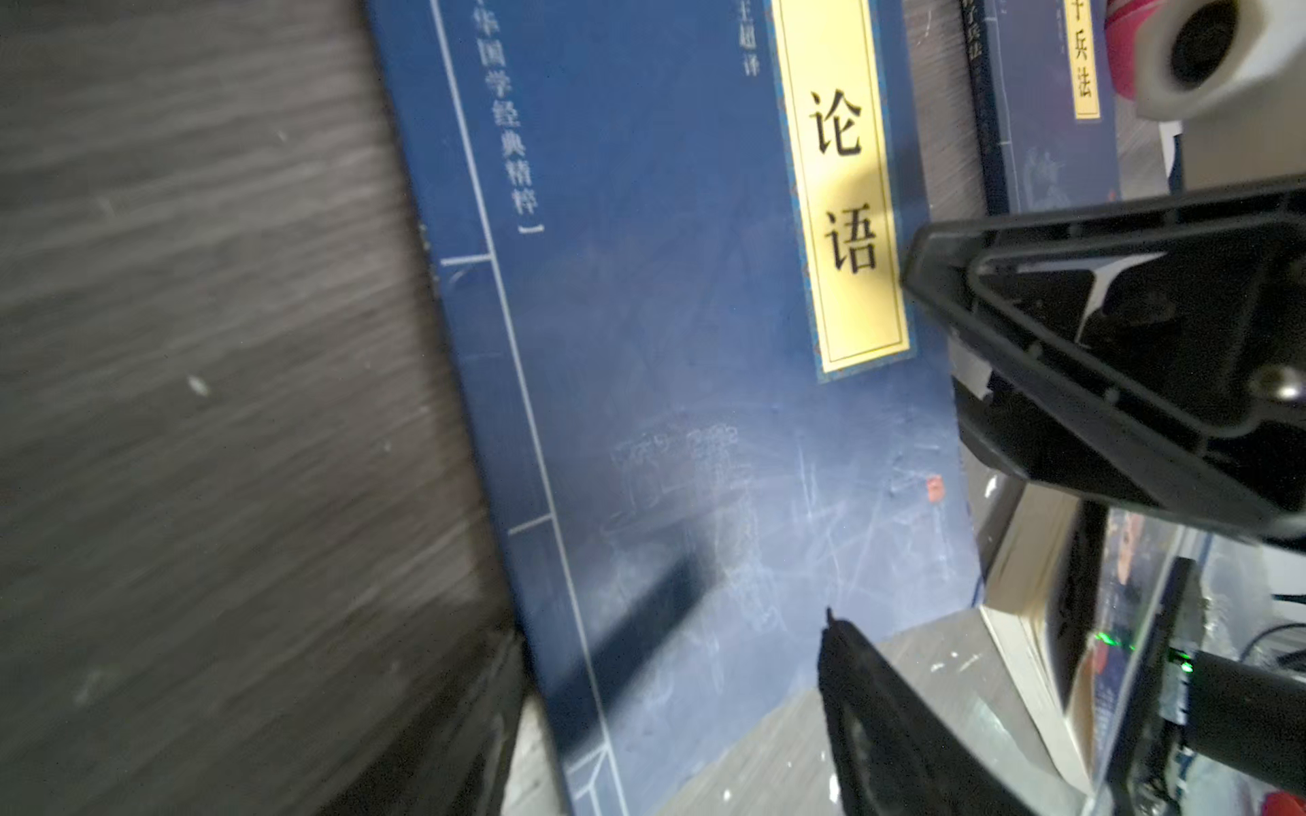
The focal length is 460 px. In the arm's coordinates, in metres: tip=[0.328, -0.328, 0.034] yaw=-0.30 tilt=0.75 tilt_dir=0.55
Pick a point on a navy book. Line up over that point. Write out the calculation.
Navy book: at (668, 185)
Where the gripper would land: (637, 631)
Error right in the picture ≈ 0.002 m
Error up in the picture ≈ 0.094 m
Picture right, in the arm's axes = (cos(yaw), sin(yaw)) = (cos(-0.30), sin(-0.30)) = (0.955, -0.296)
Picture up, in the arm's axes = (-sin(yaw), cos(yaw)) = (0.296, 0.955)
Move = error right × picture right + error up × picture up = 0.002 × (0.955, -0.296) + 0.094 × (0.296, 0.955) = (0.030, 0.089) m
Target = tip + move = (0.328, -0.328) + (0.030, 0.089) = (0.358, -0.239) m
Length of the move = √(0.030² + 0.089²) = 0.094 m
Lined up to begin with (within 0.02 m)? 0.094 ≥ 0.02, so no
